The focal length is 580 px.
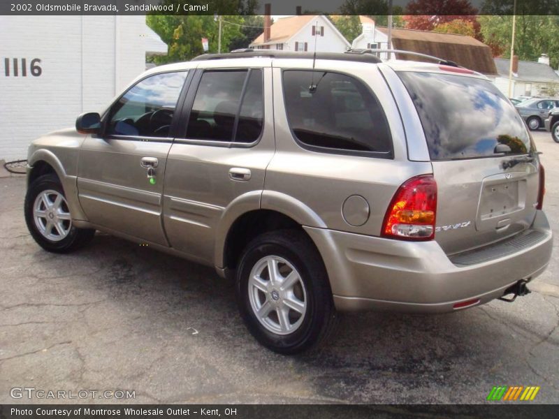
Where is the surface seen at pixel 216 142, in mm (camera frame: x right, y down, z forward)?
(-433, -462, 4043)

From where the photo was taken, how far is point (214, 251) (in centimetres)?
404

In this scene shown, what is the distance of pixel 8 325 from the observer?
13.4 ft

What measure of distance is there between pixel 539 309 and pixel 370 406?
2143mm

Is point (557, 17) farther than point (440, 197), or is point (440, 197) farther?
point (557, 17)

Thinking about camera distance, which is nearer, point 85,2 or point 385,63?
point 385,63

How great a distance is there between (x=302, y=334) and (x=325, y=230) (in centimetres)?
67

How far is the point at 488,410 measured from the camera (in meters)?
3.19

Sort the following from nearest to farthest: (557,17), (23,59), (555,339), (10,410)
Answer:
(10,410)
(555,339)
(23,59)
(557,17)

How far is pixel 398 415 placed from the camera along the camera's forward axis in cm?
313

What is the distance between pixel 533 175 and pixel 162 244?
106 inches

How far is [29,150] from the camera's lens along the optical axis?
224 inches

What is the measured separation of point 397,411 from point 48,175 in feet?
12.9

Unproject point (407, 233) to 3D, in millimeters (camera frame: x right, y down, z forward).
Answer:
(682, 128, 3107)

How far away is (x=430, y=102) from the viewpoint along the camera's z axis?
3.35m

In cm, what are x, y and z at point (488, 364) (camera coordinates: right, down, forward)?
(133, 99, 372)

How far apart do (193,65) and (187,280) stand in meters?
1.84

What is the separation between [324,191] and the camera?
10.9ft

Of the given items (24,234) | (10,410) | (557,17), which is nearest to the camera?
(10,410)

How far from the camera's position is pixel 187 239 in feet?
13.9

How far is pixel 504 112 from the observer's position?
3.79 m

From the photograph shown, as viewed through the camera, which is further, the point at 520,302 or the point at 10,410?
the point at 520,302

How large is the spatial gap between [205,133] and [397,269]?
5.89ft
